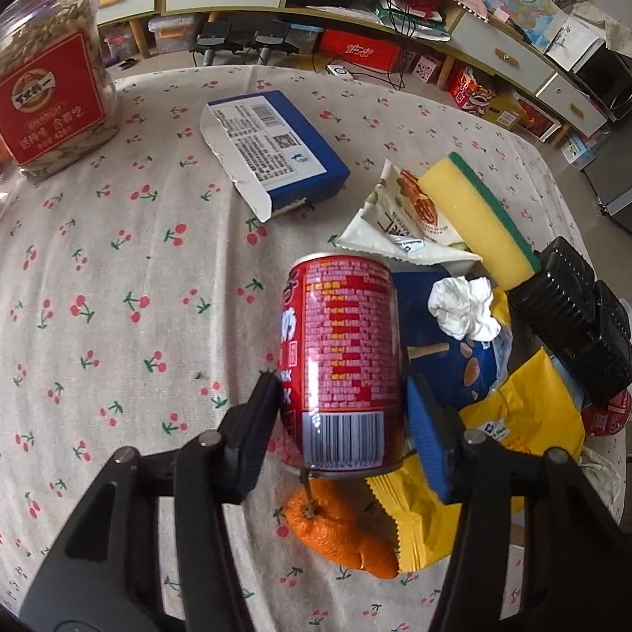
Which has the larger depth value, the blue box at [281, 165] or the red can at [341, 367]?
[A] the red can [B] the blue box
Answer:
B
Measure the width of the red can at [341, 367] from the image.
[A] 5 centimeters [B] 21 centimeters [C] 10 centimeters
Answer:
A
